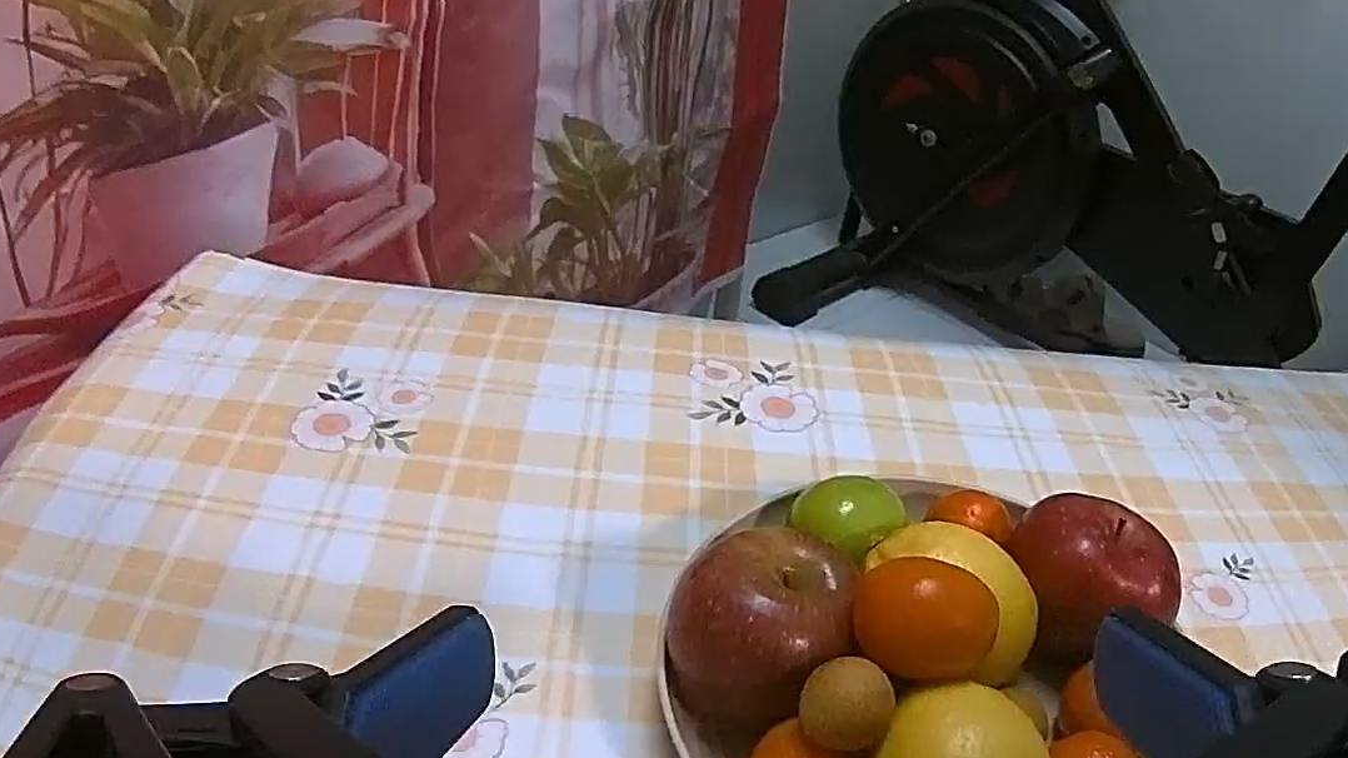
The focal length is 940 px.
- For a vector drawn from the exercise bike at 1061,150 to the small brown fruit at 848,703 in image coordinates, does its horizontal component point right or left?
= left
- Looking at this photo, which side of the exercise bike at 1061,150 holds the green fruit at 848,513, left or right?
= left
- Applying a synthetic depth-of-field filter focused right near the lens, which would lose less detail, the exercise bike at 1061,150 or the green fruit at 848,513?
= the green fruit
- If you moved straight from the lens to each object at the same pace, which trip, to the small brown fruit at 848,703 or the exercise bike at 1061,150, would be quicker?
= the small brown fruit
